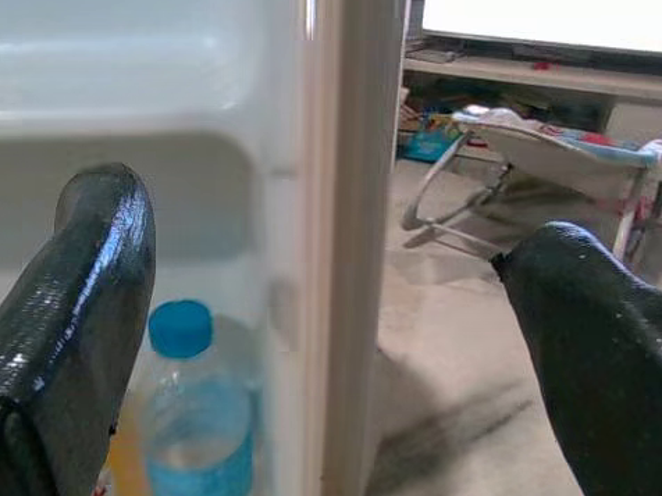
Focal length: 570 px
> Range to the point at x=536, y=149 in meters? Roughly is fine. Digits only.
1.12
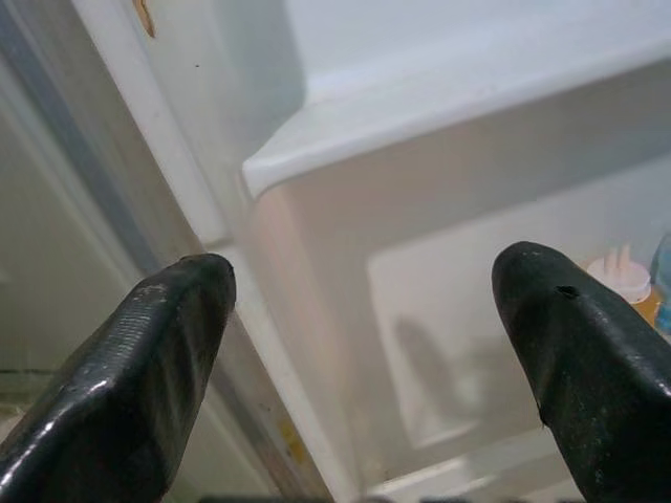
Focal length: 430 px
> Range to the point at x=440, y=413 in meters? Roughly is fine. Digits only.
0.37
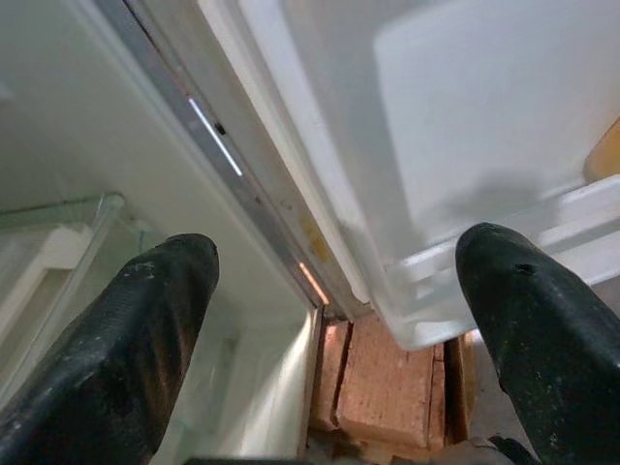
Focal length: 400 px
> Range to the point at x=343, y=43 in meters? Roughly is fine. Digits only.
0.22
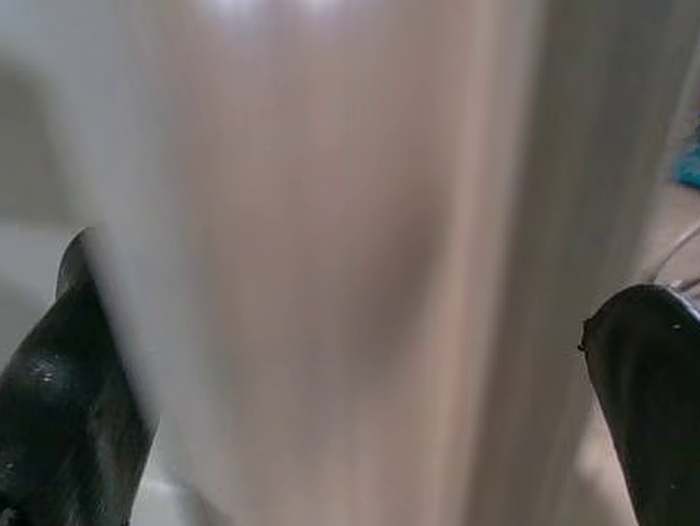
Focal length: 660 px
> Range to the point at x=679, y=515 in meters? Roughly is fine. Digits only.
0.08
